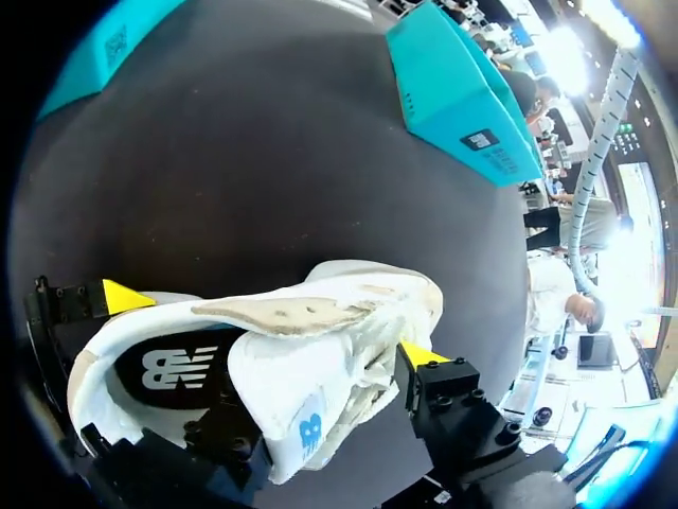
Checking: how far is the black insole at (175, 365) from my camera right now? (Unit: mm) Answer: 92 mm
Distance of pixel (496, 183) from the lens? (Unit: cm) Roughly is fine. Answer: 45 cm
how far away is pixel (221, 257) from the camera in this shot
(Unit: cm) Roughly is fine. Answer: 15 cm
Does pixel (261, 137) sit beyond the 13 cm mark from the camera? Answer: yes
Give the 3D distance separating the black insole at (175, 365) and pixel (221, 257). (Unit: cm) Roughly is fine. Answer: 9 cm
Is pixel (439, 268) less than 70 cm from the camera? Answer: yes
